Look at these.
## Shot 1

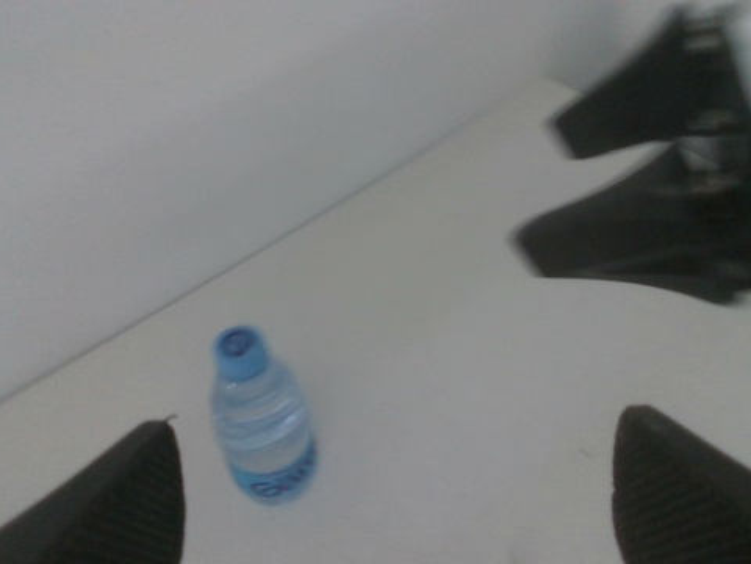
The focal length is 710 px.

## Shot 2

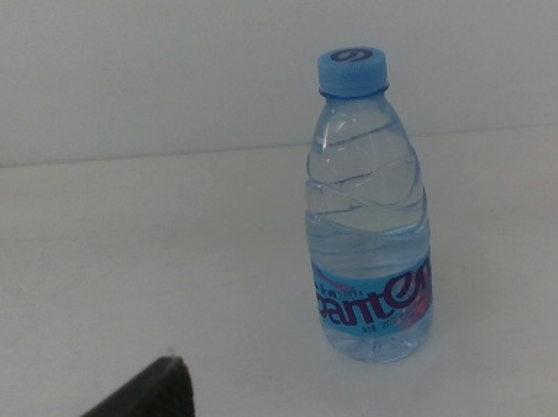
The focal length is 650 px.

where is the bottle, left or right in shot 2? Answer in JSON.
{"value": "right"}
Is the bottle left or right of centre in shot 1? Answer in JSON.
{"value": "left"}
